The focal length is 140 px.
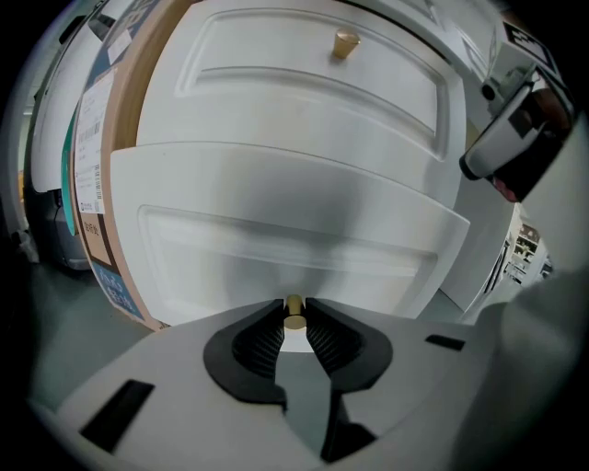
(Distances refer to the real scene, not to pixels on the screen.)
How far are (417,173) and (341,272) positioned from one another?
0.132m

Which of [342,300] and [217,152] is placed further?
[342,300]

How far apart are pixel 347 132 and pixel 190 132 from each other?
0.133m

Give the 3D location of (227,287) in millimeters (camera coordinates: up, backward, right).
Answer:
(-61, -144, -76)

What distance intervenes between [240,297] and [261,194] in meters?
0.120

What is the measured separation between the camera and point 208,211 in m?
0.113

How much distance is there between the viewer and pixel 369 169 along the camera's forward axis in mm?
106

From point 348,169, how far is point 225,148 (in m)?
0.103

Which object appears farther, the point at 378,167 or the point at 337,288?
the point at 337,288

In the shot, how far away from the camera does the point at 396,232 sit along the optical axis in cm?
12.9

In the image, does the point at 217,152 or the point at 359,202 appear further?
the point at 359,202

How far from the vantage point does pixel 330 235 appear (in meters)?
0.128

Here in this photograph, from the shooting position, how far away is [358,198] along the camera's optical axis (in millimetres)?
115

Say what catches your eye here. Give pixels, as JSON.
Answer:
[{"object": "knob", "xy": [294, 310]}]

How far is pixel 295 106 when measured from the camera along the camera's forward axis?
8.6cm

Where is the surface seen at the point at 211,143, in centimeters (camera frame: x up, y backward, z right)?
(7.5, -9.2, -6.8)

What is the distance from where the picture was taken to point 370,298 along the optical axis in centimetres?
16.1

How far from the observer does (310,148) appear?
0.099 metres
